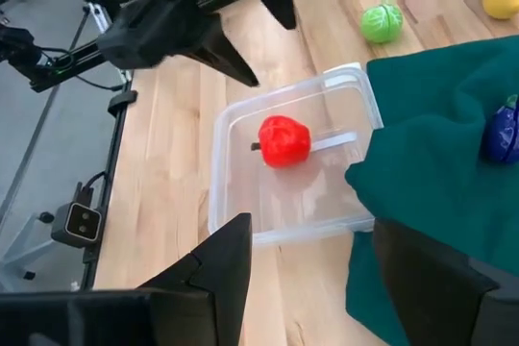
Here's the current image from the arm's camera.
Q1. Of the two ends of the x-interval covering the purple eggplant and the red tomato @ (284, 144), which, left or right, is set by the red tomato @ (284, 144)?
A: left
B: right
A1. A

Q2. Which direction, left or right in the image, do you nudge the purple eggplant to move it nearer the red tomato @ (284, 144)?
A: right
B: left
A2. B

